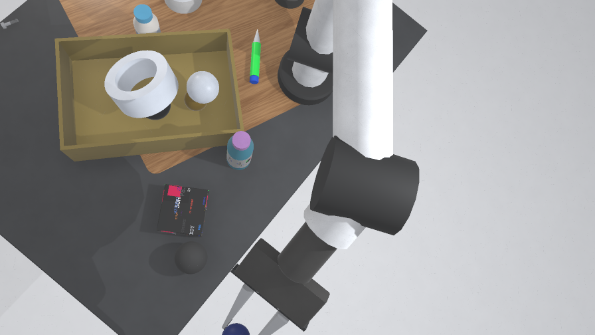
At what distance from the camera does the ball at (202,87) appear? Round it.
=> 78cm.
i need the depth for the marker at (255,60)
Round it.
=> 89cm.
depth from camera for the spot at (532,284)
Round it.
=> 175cm.
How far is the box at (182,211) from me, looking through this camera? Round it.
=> 79cm.
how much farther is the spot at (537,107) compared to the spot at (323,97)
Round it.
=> 106cm.
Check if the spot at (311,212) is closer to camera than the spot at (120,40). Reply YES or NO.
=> YES.
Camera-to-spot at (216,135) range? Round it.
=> 79cm.
